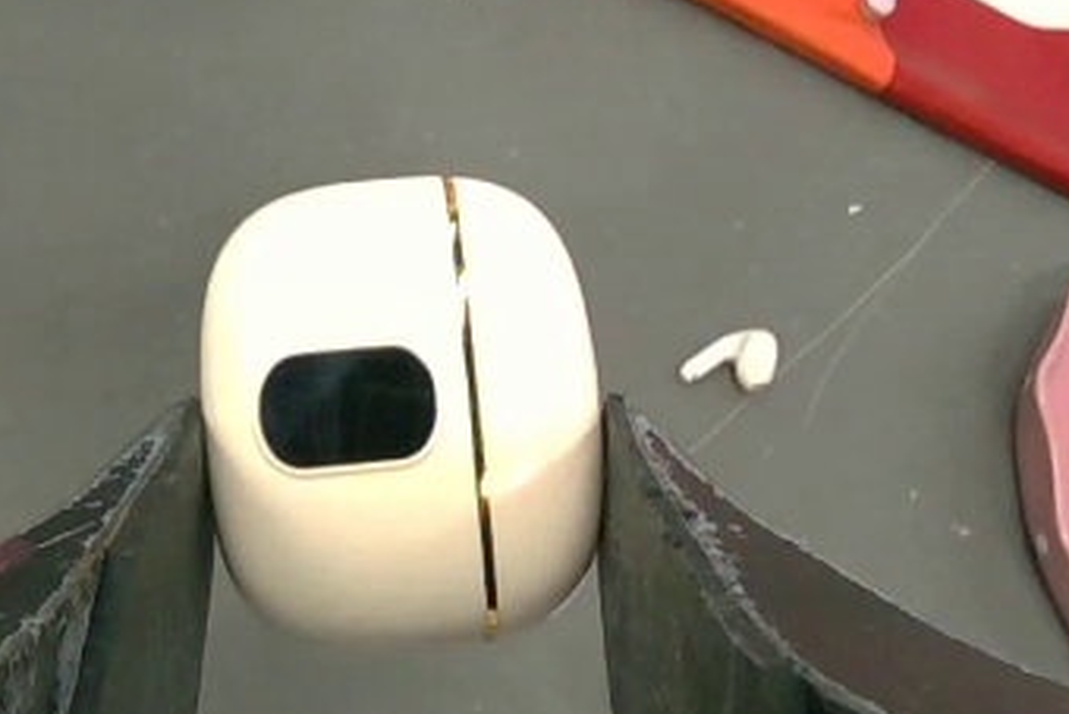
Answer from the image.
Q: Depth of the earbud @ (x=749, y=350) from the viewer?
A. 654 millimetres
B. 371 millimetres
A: B
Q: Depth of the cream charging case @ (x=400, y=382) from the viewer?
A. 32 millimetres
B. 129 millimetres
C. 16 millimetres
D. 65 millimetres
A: B
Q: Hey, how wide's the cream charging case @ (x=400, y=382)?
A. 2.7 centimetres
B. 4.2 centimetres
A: B
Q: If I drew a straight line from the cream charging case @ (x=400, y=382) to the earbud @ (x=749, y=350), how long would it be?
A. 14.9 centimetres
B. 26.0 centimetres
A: B
